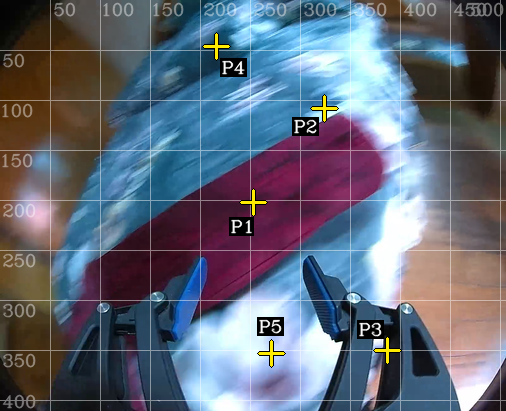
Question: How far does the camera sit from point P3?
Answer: ~0.051 meters.

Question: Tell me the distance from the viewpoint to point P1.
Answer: ~0.186 meters.

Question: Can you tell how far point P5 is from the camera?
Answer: ~0.127 meters.

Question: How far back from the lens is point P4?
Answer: ~0.423 meters.

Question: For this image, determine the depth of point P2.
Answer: ~0.200 meters.

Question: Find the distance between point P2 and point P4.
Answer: ~0.482 meters.

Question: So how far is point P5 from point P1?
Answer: ~0.139 meters.

